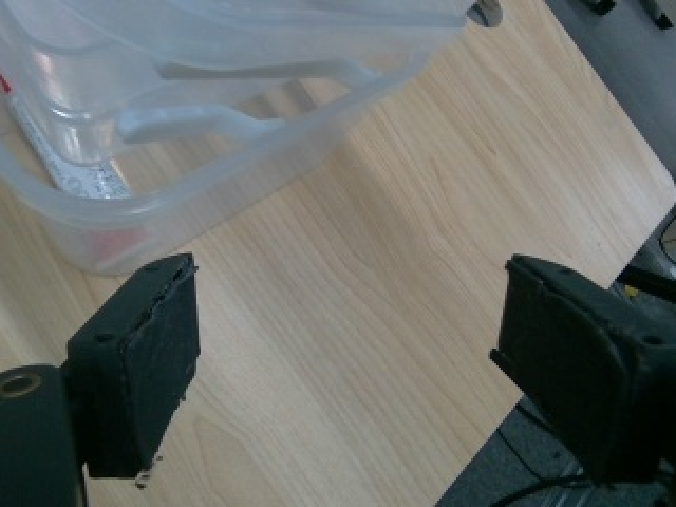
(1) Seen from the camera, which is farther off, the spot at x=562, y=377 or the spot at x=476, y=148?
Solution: the spot at x=476, y=148
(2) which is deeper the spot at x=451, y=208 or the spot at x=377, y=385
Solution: the spot at x=451, y=208
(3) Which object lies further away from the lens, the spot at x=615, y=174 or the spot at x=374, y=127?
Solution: the spot at x=615, y=174
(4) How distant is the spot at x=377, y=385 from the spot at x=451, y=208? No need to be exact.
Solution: 0.14 m
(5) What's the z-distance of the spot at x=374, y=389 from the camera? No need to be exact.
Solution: 0.26 m
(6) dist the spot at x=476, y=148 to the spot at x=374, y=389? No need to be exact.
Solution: 0.20 m
